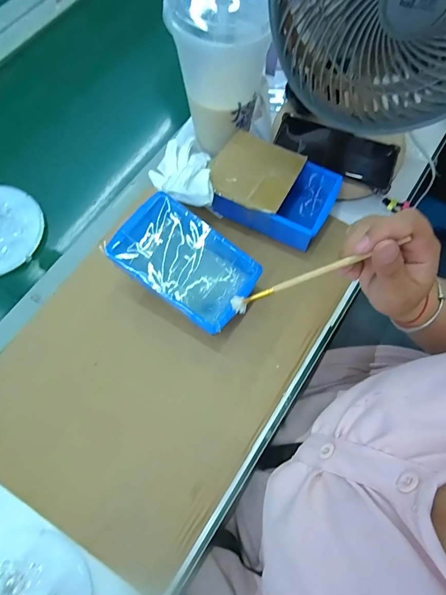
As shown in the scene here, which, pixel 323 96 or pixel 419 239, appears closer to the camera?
pixel 419 239

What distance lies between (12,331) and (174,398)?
210 millimetres

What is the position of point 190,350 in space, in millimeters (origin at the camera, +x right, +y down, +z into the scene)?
(-36, 67, 417)

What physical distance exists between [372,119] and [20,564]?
0.548m

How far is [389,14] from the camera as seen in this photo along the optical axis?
29.4cm

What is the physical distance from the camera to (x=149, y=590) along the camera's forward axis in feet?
1.040

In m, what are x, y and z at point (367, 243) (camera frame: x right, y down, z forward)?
(0.105, -0.037, 0.251)

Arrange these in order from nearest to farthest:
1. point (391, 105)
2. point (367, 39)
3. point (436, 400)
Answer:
point (436, 400) → point (367, 39) → point (391, 105)

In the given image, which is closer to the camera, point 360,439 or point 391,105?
point 360,439

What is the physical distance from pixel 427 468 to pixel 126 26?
838 mm

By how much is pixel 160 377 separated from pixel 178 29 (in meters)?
0.358

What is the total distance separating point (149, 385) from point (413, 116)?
39.6cm

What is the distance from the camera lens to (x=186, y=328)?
1.399 ft

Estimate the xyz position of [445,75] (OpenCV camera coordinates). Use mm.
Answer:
(203, -197, 324)

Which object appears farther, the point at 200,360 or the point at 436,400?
the point at 200,360

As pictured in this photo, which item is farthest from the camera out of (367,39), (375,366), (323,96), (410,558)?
(375,366)

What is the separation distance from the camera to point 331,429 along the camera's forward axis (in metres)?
0.284

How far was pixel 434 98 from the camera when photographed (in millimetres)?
340

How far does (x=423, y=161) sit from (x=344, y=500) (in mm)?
493

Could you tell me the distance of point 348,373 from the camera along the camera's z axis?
0.470 m

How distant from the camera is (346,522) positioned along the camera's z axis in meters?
0.213

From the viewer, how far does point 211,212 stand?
1.595 feet

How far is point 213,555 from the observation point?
415mm
